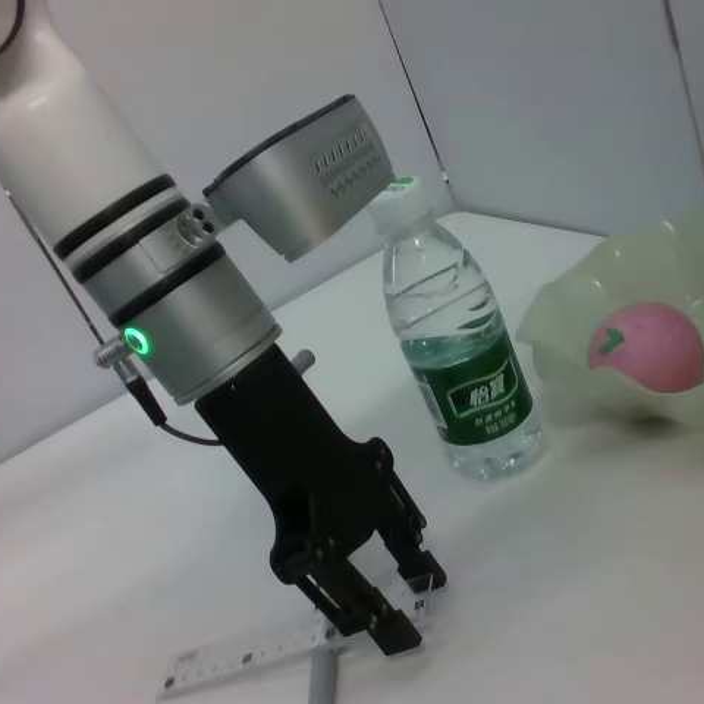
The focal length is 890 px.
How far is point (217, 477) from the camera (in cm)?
65.6
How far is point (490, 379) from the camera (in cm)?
49.1
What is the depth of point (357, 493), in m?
0.394
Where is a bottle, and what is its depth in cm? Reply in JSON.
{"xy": [449, 326], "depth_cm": 47.8}
